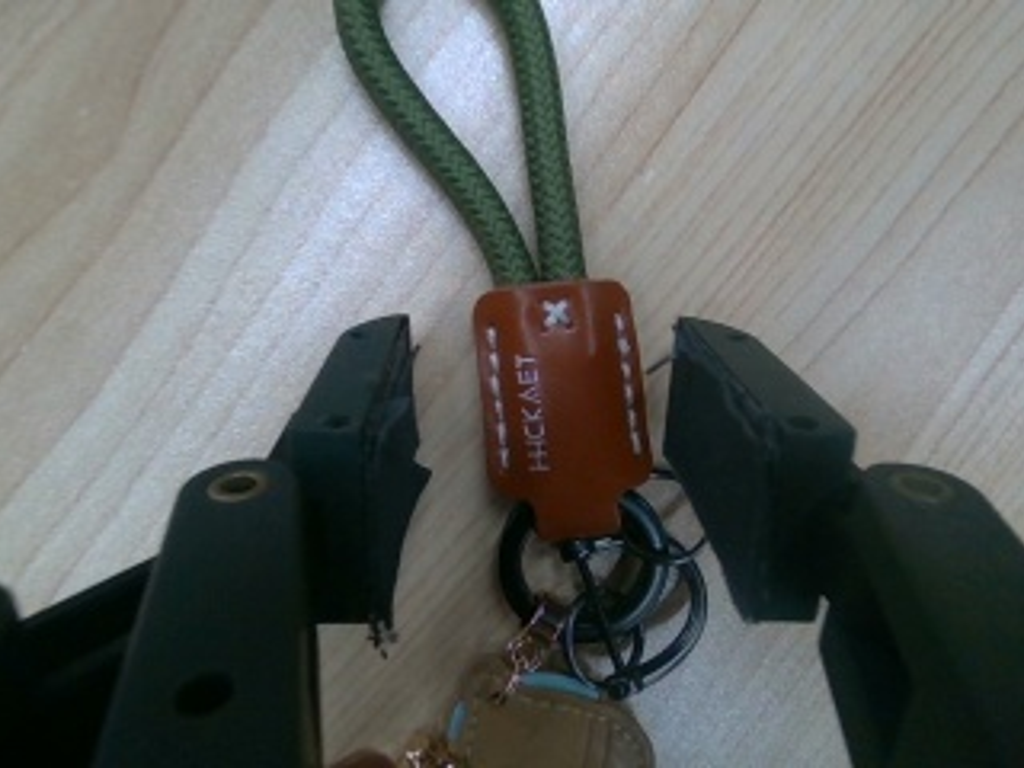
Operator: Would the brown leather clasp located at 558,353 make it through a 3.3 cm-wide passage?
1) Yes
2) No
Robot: 1) Yes
